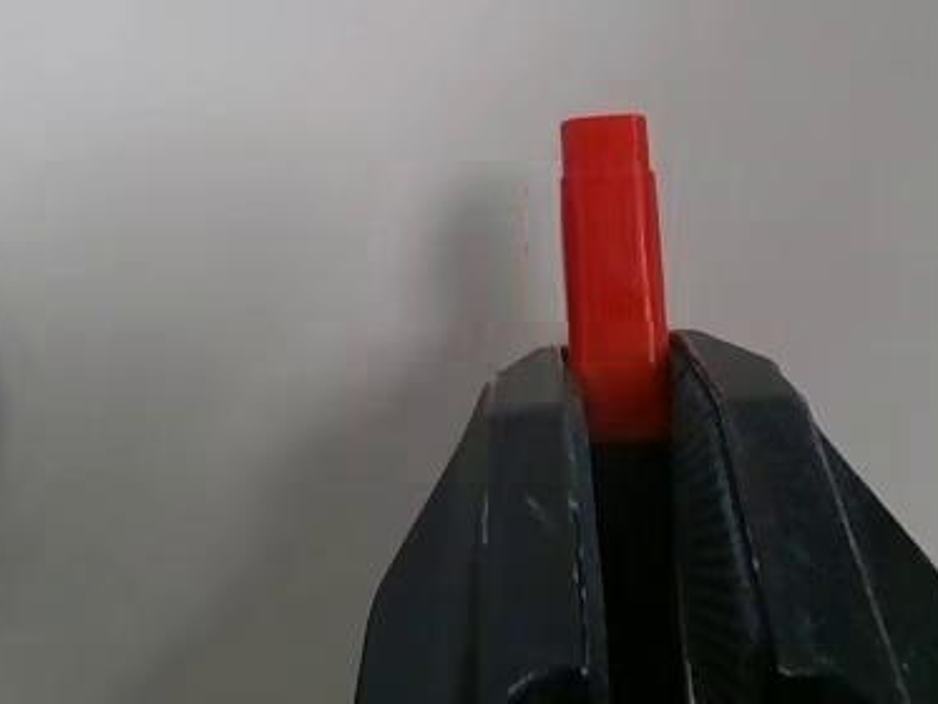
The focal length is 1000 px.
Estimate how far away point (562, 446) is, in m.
0.074
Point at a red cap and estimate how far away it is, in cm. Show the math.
Pixel: (609, 260)
Opposite edges: (605, 117), (624, 439)
Size in the image = sqrt((624 - 605)**2 + (439 - 117)**2) = 323 px
Real size ~ 3.0 cm
Depth = focal length * real size / size in the image = 1000 * 3.0 / 323 = 9.3 cm
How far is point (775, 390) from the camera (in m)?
0.079
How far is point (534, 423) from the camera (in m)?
0.077
